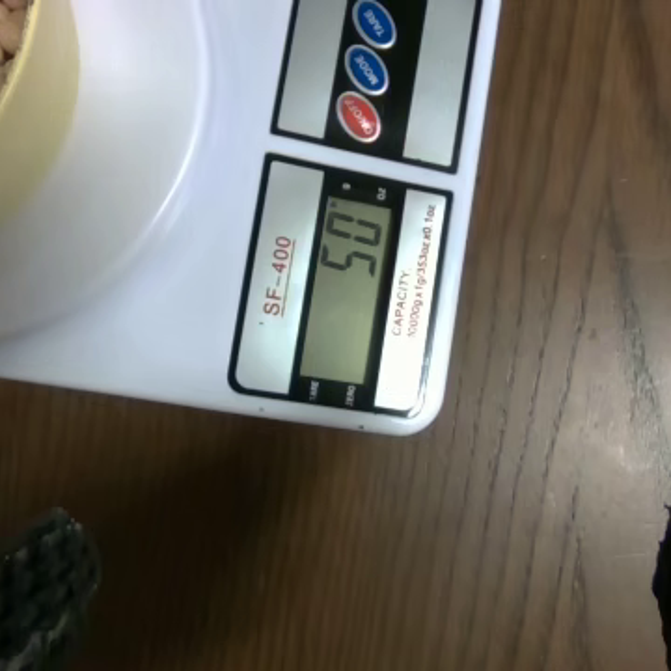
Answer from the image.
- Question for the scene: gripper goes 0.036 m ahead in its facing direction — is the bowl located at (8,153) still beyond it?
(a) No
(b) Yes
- (b) Yes
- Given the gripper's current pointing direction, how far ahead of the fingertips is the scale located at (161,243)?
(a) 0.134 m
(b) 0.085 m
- (b) 0.085 m
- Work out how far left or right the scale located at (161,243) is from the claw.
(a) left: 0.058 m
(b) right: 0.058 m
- (a) left: 0.058 m
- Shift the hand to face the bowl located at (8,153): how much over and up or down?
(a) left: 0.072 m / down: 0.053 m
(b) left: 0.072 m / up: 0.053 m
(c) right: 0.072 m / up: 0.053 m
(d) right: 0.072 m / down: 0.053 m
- (b) left: 0.072 m / up: 0.053 m
